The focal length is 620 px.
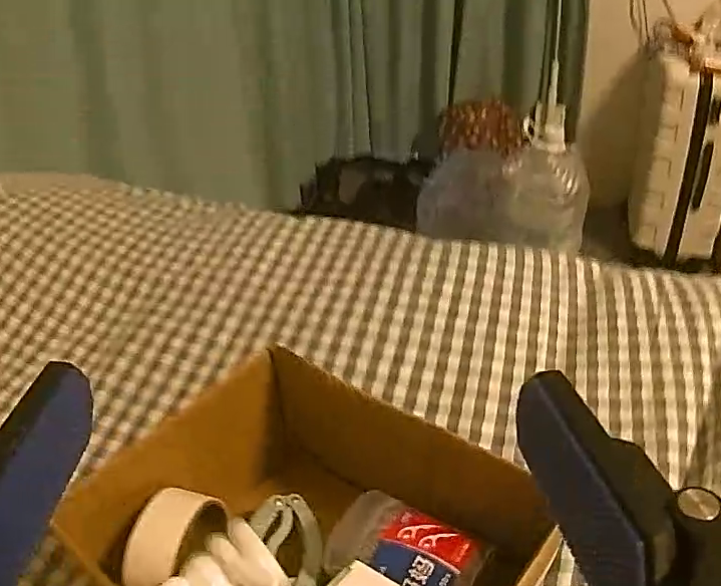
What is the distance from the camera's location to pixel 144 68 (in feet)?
3.842

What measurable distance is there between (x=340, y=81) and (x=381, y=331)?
1825 millimetres

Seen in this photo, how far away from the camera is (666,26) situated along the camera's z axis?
1689mm

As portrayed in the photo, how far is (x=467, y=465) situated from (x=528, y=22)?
6.490 ft

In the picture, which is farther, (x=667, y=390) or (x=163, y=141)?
(x=163, y=141)

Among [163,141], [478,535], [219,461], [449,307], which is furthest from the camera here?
[163,141]

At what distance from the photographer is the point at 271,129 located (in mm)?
1796

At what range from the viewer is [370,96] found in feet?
7.306

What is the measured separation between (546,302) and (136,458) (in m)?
0.371

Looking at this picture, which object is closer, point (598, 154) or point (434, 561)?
point (434, 561)

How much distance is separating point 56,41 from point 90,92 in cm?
13.9

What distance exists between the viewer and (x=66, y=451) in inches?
3.93

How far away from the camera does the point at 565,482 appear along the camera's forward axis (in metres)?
0.103

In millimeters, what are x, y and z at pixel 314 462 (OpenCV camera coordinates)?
(-31, 121, 430)

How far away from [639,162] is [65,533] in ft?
6.000

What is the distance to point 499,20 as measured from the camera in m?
2.014

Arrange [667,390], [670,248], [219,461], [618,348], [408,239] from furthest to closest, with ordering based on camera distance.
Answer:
[670,248] > [408,239] > [618,348] > [667,390] > [219,461]

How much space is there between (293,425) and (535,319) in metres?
0.235

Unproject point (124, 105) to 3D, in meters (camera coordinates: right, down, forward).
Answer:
(-0.474, -0.370, 1.143)

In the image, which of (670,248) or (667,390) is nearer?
(667,390)

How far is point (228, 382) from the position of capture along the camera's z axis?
378 millimetres

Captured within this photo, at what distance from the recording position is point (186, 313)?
0.562 metres

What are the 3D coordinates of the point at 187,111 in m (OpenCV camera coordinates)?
(-0.399, -0.413, 1.346)
